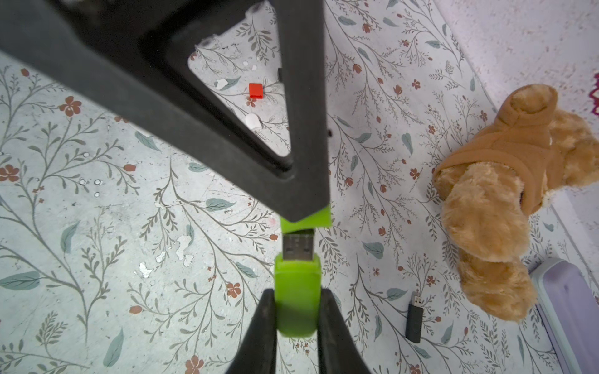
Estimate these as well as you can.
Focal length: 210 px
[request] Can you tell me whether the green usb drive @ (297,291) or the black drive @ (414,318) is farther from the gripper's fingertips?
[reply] the black drive
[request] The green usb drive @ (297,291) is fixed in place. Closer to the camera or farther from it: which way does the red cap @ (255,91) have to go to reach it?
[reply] closer
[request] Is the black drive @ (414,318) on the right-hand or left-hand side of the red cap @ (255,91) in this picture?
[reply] right
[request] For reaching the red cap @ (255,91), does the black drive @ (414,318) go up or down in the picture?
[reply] up
